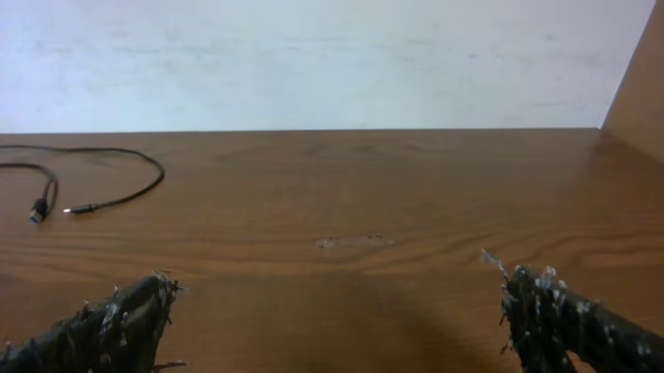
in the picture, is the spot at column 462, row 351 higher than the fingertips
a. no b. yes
a. no
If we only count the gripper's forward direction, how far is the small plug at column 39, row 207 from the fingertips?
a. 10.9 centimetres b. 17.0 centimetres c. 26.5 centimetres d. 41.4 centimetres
c. 26.5 centimetres
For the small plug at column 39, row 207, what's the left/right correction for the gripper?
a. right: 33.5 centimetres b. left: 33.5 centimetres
b. left: 33.5 centimetres
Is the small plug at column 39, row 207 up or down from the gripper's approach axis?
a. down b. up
a. down
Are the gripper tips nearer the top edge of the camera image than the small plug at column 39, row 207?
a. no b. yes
a. no
